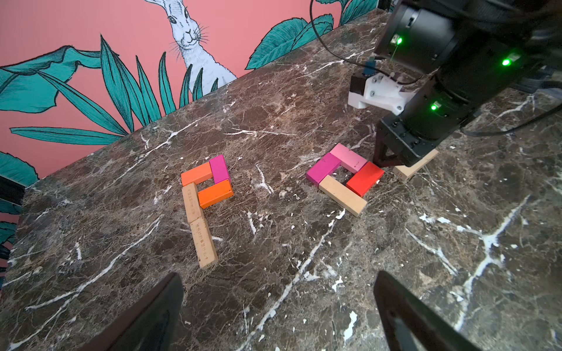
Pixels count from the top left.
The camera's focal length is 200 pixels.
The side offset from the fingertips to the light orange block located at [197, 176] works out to 15.3 centimeters left.
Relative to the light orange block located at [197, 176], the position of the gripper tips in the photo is lower.
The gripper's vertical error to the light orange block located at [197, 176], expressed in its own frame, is 9.6 centimeters down.
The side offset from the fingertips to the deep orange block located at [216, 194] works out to 10.7 centimeters left.
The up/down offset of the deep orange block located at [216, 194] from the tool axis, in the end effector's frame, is 10.9 centimeters down.
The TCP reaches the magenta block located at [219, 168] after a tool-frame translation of 11.0 centimeters left, 8.3 centimeters down and 28.2 centimeters forward.
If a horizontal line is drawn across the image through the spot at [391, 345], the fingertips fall above it.
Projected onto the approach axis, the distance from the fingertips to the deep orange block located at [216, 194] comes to 23.6 centimeters.
